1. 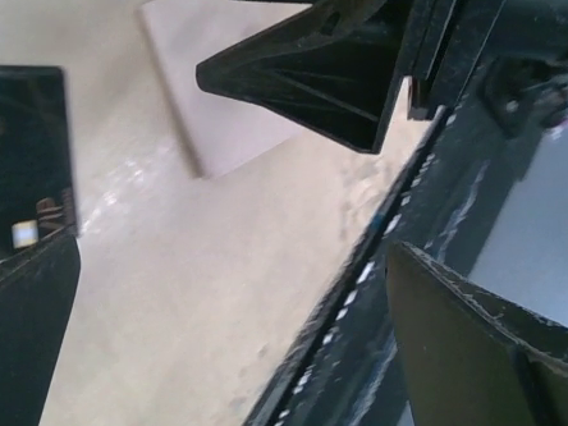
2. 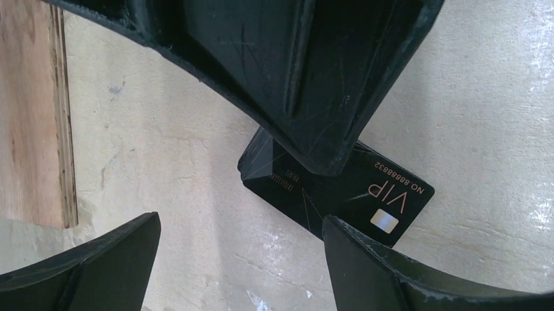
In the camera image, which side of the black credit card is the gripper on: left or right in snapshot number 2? left
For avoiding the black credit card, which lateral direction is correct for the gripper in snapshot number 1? right
